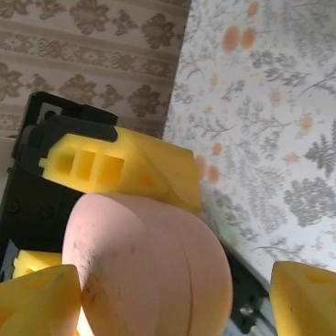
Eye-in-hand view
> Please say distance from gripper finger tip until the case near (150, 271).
Close to 1.7 cm.
